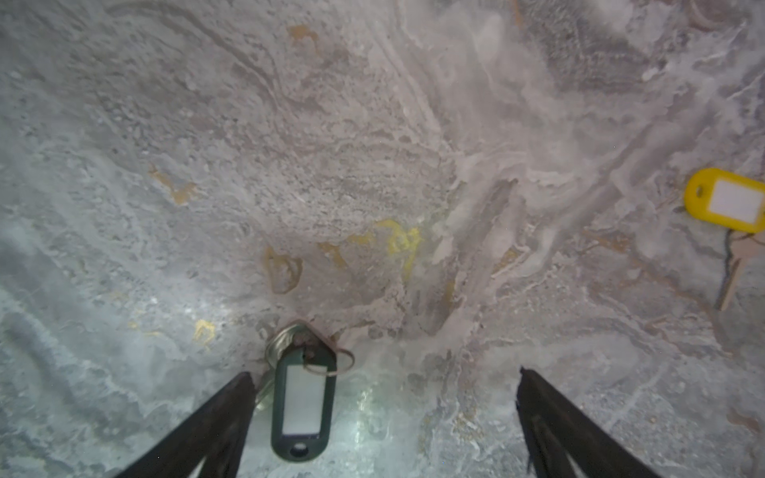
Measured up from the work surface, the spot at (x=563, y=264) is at 0 cm.
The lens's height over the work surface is 10 cm.
